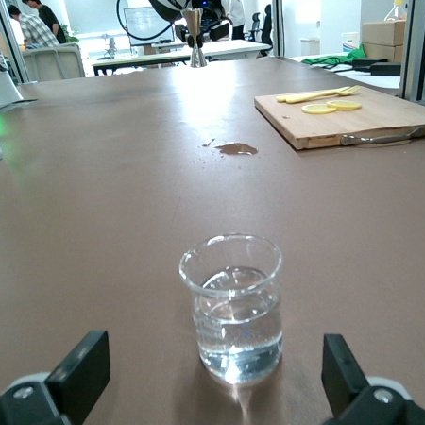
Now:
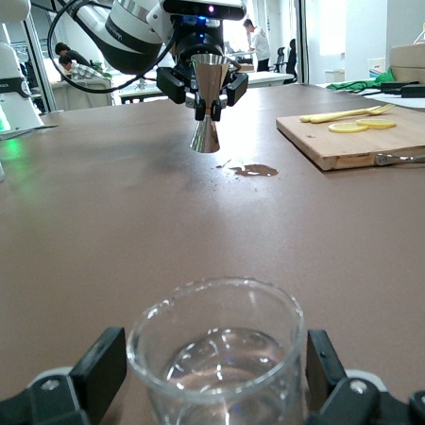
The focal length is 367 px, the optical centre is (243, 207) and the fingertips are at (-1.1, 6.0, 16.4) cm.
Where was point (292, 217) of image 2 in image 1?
[271, 191]
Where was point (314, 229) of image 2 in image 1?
[289, 200]
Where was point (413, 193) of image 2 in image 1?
[369, 170]
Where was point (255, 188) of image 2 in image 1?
[238, 166]
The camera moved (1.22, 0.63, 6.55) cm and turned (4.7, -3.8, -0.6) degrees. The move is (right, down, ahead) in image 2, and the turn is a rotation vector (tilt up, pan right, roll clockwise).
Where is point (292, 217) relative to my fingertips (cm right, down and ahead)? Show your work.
Match in image 1: (271, 191)
Lens distortion: small
With the camera's turn undone = (271, 191) rotated by (-4.7, 3.8, 0.6) degrees = (296, 222)
Shift in y = 222 - 217 = 5 px, too small to triangulate
Depth ≈ 30.9 cm
Right of the camera = (x - centre x) · depth / focal length = (292 - 243) · 30.9 / 367 = 4.1 cm
Down from the camera = (y - centre y) · depth / focal length = (217 - 207) · 30.9 / 367 = 0.8 cm
From the fingertips = (right, down, depth) - fingertips = (4.1, 0.8, 30.9) - (-1.1, 6.0, 16.4) = (5.2, -5.2, 14.5) cm
Between the fingers? no
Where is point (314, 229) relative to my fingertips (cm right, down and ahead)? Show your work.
Match in image 1: (289, 200)
Lens distortion: small
With the camera's turn undone = (289, 200) rotated by (-4.7, 3.8, 0.6) degrees = (314, 231)
Shift in y = 231 - 229 = 2 px, too small to triangulate
Depth ≈ 28.5 cm
Right of the camera = (x - centre x) · depth / focal length = (314 - 243) · 28.5 / 367 = 5.5 cm
Down from the camera = (y - centre y) · depth / focal length = (229 - 207) · 28.5 / 367 = 1.7 cm
From the fingertips = (right, down, depth) - fingertips = (5.5, 1.7, 28.5) - (-1.1, 6.0, 16.4) = (6.6, -4.3, 12.1) cm
Between the fingers? no
